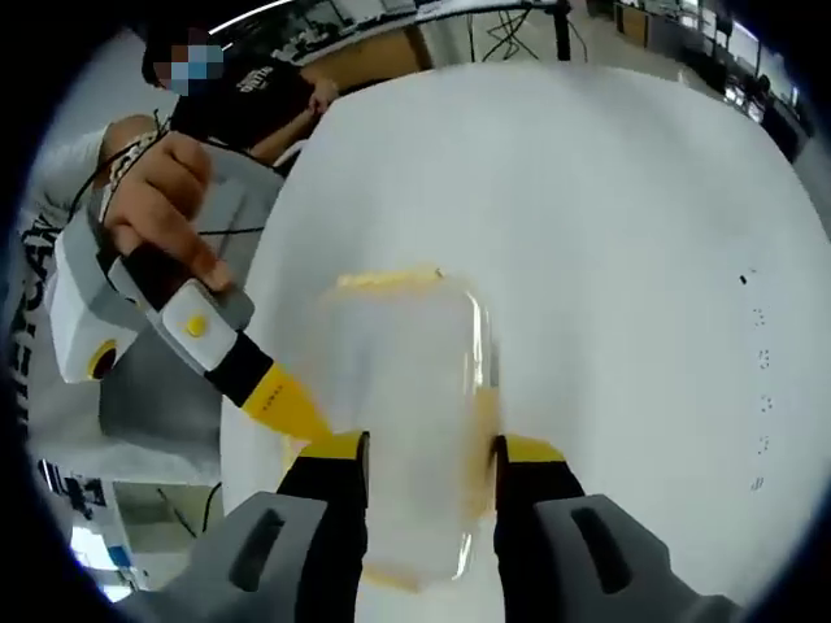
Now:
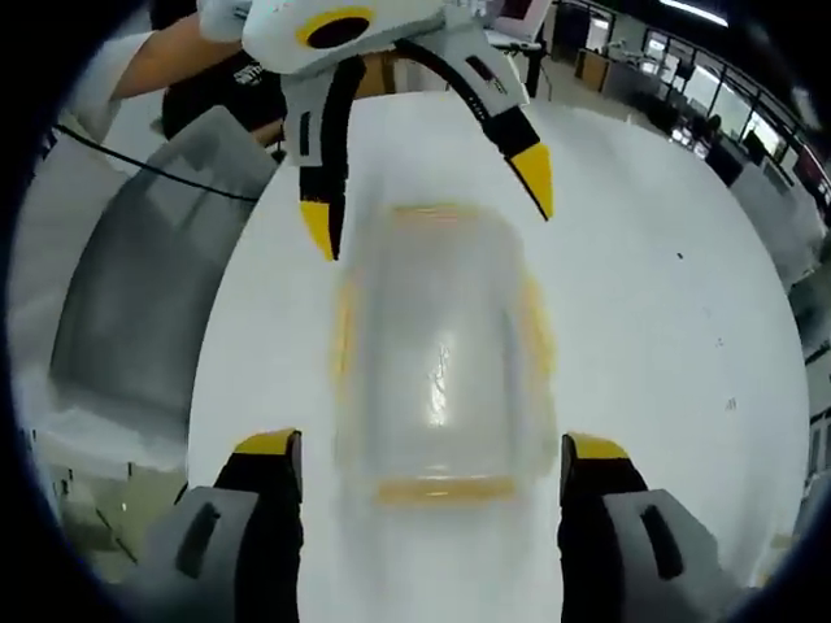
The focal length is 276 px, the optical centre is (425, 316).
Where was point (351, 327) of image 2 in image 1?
[334, 384]
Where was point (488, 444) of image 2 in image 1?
[450, 516]
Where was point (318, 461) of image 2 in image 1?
hidden
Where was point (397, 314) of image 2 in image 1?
[376, 375]
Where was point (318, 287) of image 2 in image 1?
[309, 336]
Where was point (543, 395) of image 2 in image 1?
hidden
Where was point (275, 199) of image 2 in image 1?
[278, 226]
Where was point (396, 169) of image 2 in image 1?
[392, 180]
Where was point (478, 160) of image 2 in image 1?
[488, 155]
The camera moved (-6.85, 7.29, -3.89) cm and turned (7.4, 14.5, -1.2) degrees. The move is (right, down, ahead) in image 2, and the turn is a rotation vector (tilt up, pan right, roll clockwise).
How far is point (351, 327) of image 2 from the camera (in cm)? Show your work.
Same point in image 1: (334, 384)
Lens distortion: small
Without the rotation = (334, 384) rotated by (-7.4, -14.5, 1.2) degrees = (239, 432)
Disparity in x = 239 - 351 = -112 px
Pixels from centre = 239 - 425 = -186 px
Depth = (focal length · move right - pixels from centre · move ahead) / disparity = (276 · (-6.85) - (-186) · (-3.89)) / (-112) = (-1890.6 - 723.54) / (-112) = -2614.14 / (-112) = 23.3 cm
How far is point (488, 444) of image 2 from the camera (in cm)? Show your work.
Same point in image 1: (450, 516)
Lens distortion: too large to triangulate
Estimated depth ≈ 17.9 cm
